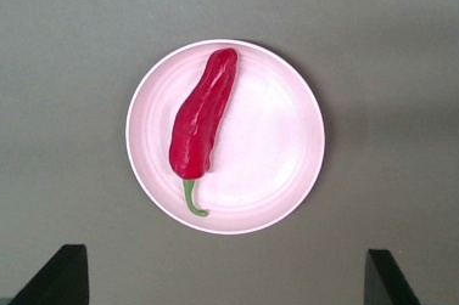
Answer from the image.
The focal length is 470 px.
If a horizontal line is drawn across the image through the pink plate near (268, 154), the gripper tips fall below it.
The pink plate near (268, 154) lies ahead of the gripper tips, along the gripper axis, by 31.7 centimeters.
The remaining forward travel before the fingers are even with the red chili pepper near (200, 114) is 28.5 centimeters.
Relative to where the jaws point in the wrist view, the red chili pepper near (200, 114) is 2.2 centimeters up.
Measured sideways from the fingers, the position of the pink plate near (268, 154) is 2.1 centimeters right.
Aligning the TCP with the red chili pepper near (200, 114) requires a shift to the left.
